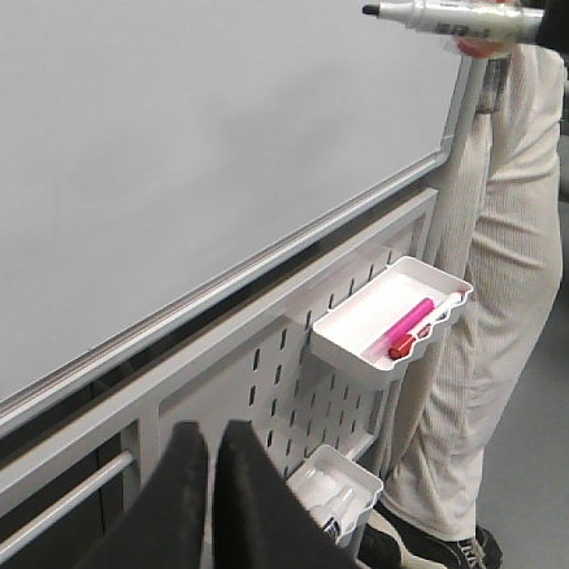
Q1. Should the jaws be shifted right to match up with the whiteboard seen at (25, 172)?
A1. no

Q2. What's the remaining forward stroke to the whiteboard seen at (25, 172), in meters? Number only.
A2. 0.186

